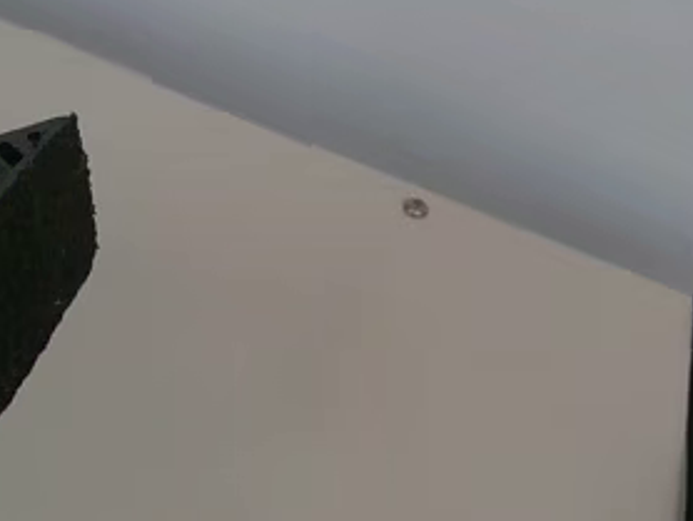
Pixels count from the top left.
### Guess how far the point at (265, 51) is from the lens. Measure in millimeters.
581 mm.

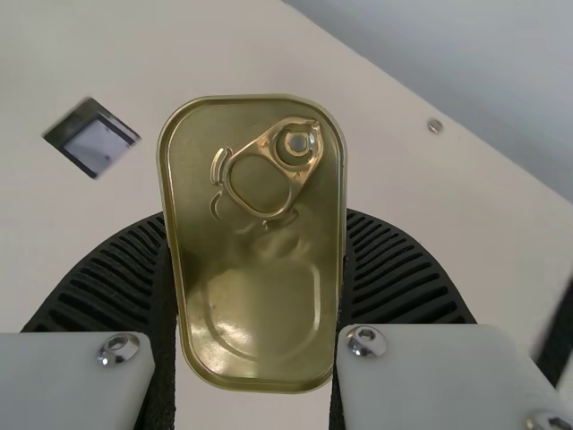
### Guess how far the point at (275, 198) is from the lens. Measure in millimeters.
95 mm.

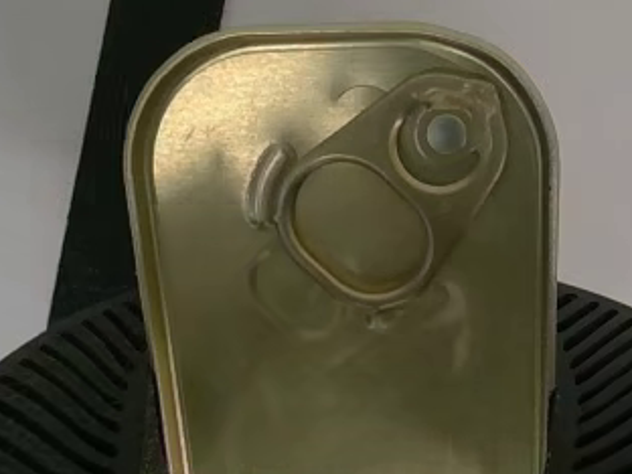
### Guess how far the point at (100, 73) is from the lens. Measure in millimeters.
189 mm.

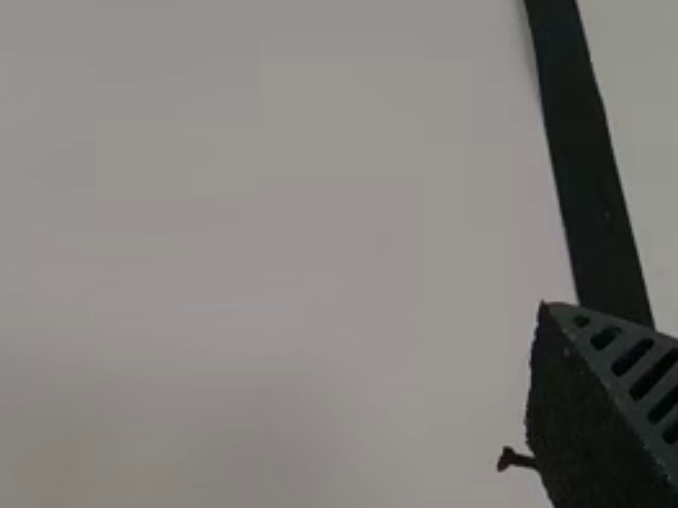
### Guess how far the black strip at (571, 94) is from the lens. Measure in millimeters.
429 mm.

